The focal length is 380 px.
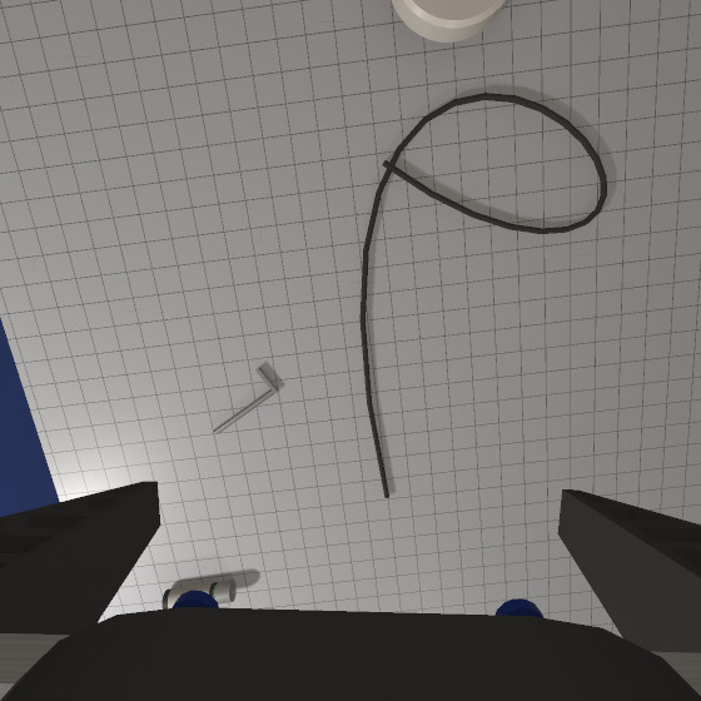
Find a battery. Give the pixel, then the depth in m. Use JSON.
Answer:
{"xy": [217, 588], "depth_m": 0.360}

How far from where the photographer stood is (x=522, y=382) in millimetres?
331

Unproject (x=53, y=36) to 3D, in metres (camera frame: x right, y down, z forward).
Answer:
(-0.213, -0.225, 0.274)

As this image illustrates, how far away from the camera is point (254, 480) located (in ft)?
1.15

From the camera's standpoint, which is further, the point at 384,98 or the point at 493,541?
the point at 493,541

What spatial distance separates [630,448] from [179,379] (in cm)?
40.5

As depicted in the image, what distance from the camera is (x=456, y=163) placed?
29.4cm

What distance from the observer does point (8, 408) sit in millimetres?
668

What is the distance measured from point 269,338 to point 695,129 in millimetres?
366

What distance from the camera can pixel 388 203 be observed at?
0.30 meters

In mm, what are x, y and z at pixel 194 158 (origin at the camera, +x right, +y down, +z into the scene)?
(-119, -146, 292)

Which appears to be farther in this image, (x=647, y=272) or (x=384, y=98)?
(x=647, y=272)

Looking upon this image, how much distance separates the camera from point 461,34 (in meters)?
0.27

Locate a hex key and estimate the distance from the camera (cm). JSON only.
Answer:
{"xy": [252, 404], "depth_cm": 33.0}

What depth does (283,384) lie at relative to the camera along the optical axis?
33.1 cm

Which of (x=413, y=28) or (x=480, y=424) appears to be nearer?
(x=413, y=28)

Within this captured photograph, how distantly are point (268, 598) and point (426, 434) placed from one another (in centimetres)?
22.9

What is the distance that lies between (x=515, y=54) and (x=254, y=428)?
0.36 meters

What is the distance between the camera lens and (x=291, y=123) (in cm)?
28.7
